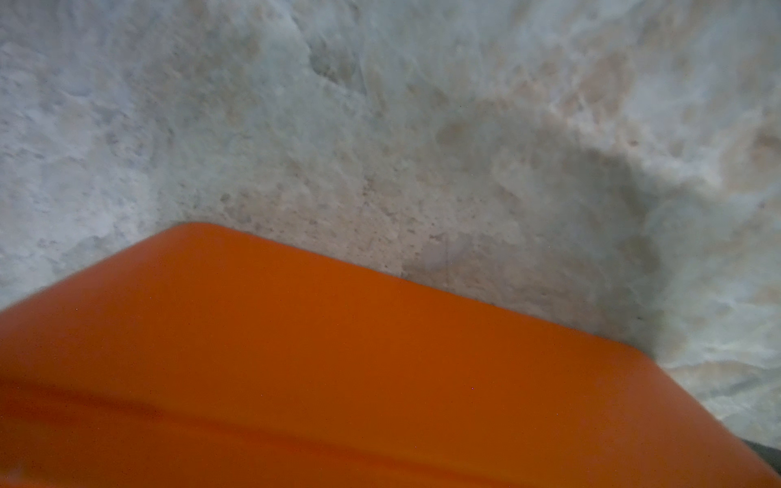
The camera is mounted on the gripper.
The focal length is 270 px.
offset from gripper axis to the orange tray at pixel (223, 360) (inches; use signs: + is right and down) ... -1.0, -2.1
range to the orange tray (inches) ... 1.8
